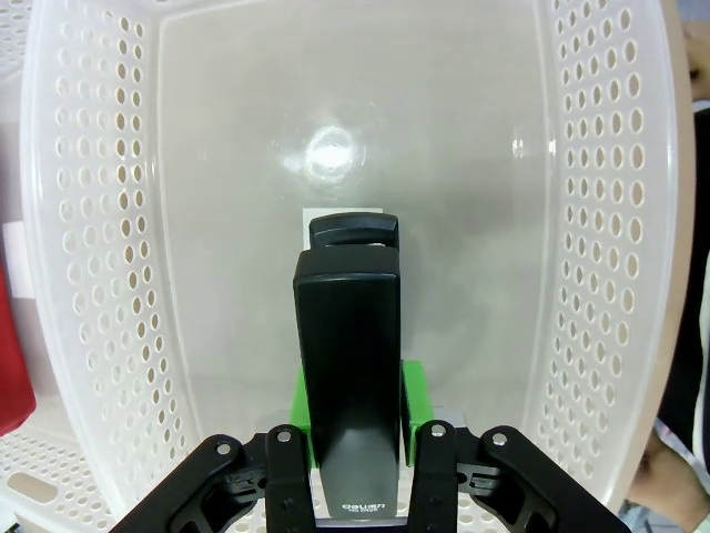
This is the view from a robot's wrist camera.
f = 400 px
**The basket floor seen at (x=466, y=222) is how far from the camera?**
171 mm

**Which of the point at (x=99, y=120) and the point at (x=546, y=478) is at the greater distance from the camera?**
the point at (x=99, y=120)

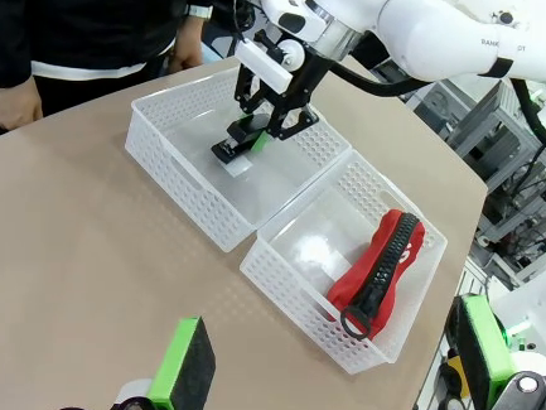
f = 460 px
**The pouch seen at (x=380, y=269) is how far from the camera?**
530 mm

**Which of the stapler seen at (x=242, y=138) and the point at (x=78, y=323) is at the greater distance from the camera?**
the stapler seen at (x=242, y=138)

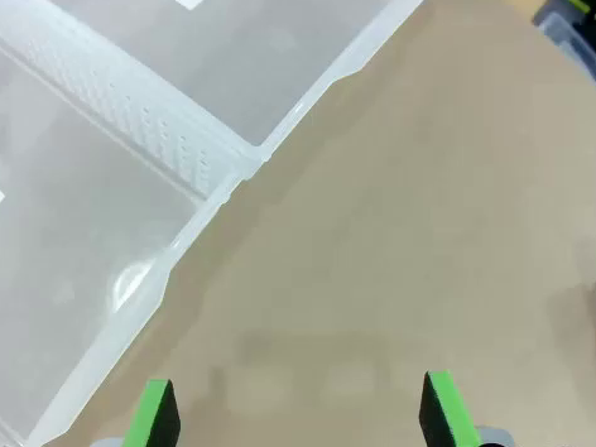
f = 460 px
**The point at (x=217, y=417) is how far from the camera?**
242 mm

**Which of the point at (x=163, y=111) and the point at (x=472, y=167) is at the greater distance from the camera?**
the point at (x=472, y=167)

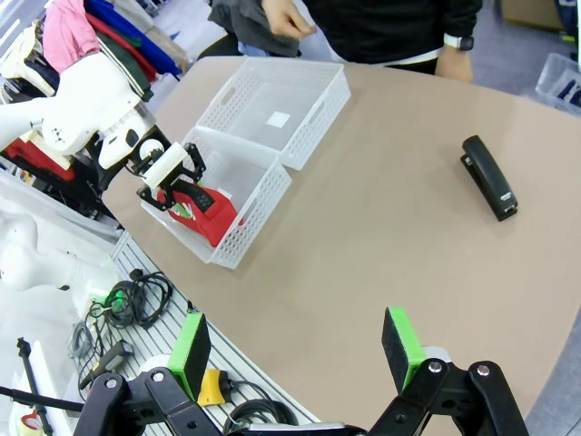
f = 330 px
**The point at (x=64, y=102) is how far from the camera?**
400 mm

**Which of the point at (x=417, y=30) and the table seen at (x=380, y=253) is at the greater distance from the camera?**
the point at (x=417, y=30)

